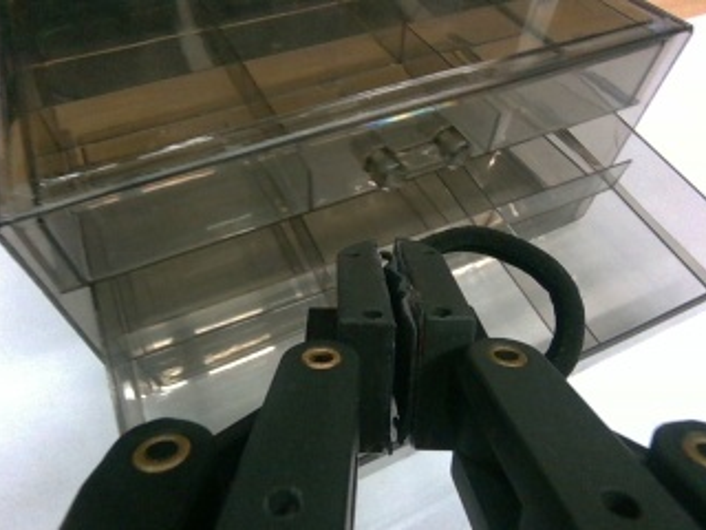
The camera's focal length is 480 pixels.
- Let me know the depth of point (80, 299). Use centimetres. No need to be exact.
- It's about 14 centimetres away.
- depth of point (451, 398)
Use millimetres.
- Approximately 81 millimetres.
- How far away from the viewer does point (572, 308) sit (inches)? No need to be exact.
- I'd estimate 4 inches.
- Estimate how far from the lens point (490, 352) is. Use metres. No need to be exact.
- Looks like 0.07 metres.
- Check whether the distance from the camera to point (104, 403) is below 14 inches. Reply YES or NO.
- YES
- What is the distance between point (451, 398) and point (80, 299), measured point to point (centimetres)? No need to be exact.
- 11 centimetres or so.
